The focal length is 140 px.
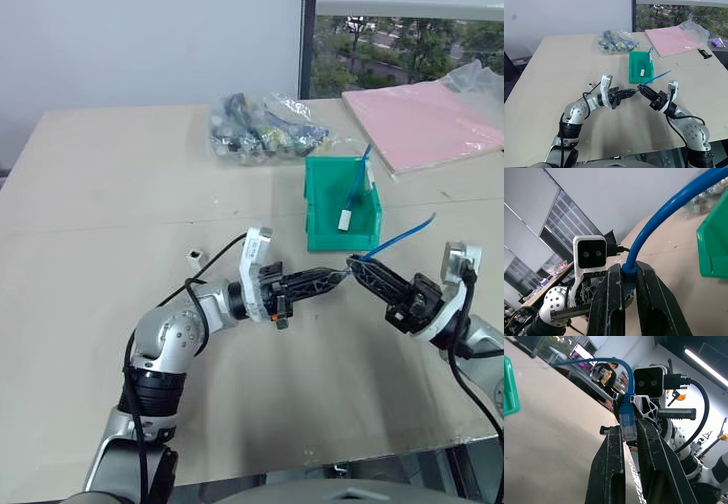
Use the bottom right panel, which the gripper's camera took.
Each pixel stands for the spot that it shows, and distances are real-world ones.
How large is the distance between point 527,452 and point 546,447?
3.0 cm

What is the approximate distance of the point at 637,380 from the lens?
0.170 metres

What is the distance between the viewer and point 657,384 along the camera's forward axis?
0.523ft

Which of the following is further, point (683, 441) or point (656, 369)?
point (683, 441)

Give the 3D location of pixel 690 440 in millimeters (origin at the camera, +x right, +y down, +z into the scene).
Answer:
(108, 30, 199)

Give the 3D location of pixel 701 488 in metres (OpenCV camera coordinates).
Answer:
(0.181, 0.144, 0.289)

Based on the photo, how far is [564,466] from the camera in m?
0.188

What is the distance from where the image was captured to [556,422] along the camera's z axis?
26.7 centimetres

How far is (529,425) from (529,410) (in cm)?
4.2

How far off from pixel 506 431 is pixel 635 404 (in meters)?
0.167

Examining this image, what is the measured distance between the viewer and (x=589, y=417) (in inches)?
16.33

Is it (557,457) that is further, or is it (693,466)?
(693,466)

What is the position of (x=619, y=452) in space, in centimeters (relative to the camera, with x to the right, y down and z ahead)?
(0.2, 1.5, 6.5)

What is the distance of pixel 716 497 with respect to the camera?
27.8 centimetres

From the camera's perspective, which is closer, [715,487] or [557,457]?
[557,457]

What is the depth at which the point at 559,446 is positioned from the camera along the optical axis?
0.217 meters

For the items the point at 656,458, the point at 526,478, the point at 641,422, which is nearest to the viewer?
the point at 656,458

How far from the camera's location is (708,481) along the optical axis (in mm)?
288

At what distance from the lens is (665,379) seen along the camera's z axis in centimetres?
16.1

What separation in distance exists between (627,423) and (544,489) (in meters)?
0.119

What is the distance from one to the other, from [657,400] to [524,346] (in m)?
0.512

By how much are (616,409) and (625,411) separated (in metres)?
0.017

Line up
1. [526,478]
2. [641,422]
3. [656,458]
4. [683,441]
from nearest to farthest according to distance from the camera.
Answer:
1. [656,458]
2. [641,422]
3. [526,478]
4. [683,441]
